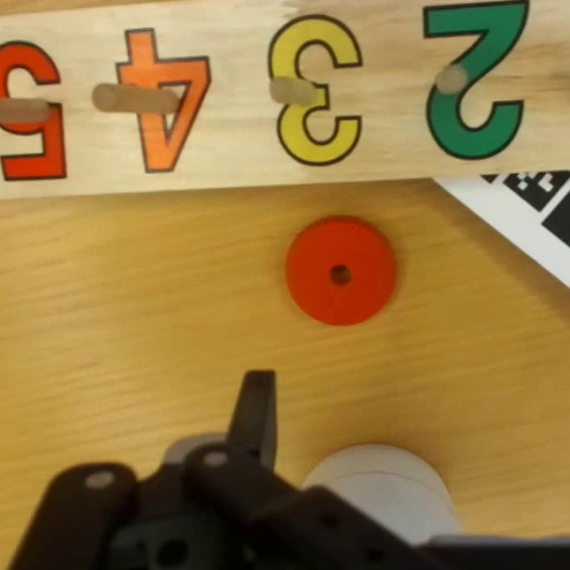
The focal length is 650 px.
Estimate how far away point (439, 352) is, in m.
0.23
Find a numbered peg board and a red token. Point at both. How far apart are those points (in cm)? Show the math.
Numbered peg board: at (381, 90), depth ≈ 18.4 cm
Red token: at (339, 253), depth ≈ 21.1 cm
Offset in the image plane ≈ 4.5 cm
Depth offset = 21.1 - 18.4 = 2.7 cm
Distance = sqrt(offset in the image plane^2 + depth offset^2) = sqrt(4.5^2 + 2.7^2) = 5.2 cm
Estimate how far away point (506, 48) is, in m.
0.18
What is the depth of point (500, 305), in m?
0.22
